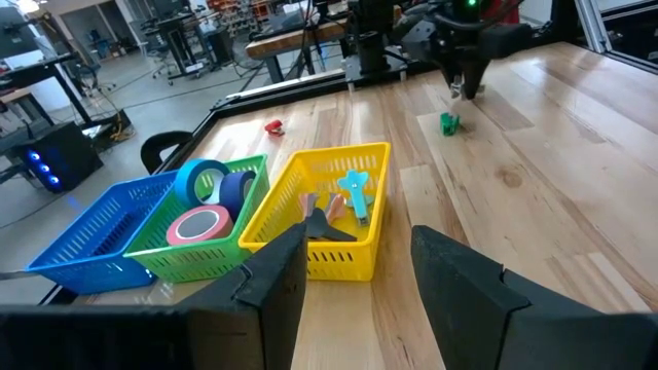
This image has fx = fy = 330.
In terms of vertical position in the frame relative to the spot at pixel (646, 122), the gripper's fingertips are further down.
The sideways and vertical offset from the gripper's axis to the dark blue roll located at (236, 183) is 11.3 cm to the left and 6.2 cm down.
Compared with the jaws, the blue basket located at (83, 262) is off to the left.
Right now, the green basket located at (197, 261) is 23.8 cm from the gripper tips.
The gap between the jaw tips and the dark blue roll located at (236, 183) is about 27.2 cm.
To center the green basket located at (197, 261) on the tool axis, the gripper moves 13.2 cm to the left and 11.1 cm down.
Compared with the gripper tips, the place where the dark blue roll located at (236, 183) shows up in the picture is higher.
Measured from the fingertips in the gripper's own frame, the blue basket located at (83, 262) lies 24.4 cm to the left, 11.7 cm down and 17.0 cm forward.
